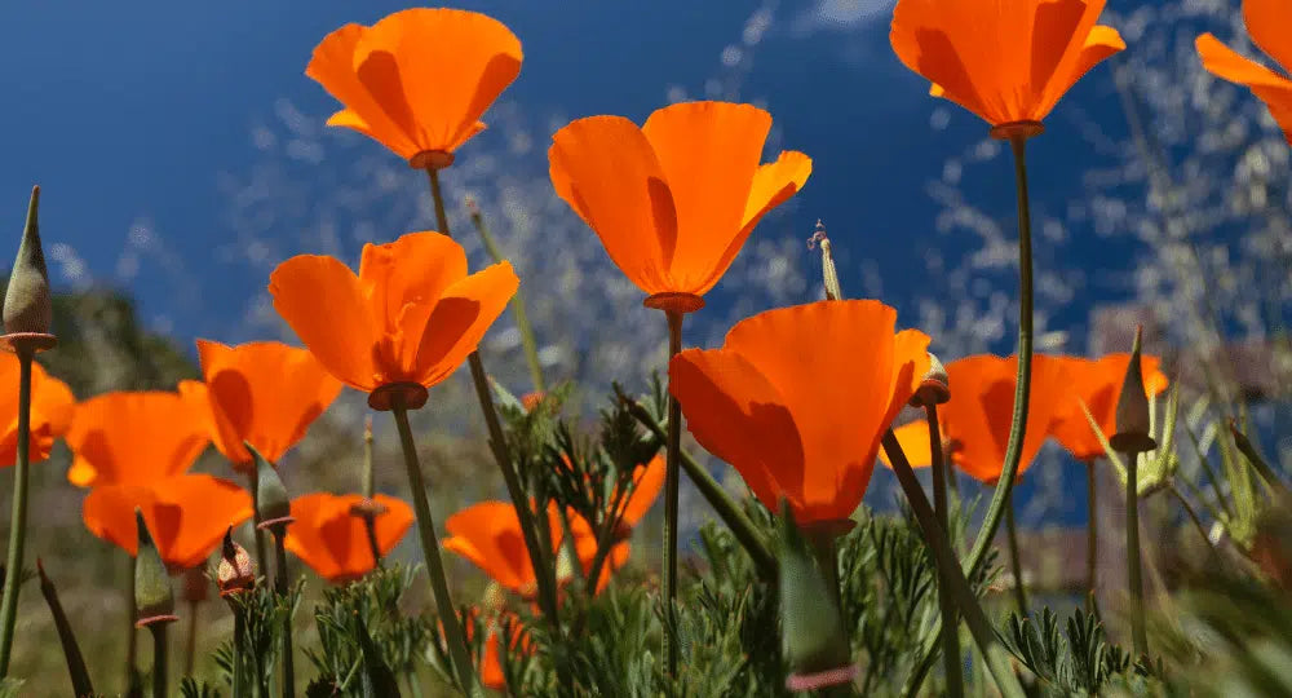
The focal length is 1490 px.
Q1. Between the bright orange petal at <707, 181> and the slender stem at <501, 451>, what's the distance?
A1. 8cm

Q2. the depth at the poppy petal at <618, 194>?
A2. 31cm

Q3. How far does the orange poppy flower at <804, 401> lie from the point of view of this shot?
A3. 27cm

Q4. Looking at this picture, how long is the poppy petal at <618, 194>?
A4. 4cm

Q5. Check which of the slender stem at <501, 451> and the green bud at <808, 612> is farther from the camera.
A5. The slender stem

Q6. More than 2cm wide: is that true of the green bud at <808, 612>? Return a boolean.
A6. False

